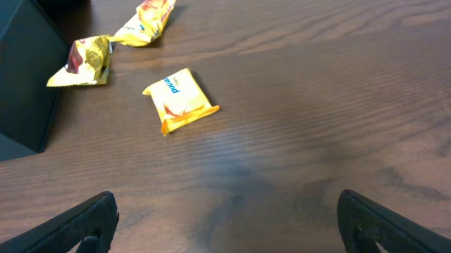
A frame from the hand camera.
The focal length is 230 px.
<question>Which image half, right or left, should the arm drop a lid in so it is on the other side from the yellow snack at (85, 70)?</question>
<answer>Right.</answer>
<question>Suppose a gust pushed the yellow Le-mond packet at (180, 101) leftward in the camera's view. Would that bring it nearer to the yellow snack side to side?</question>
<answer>Yes.</answer>
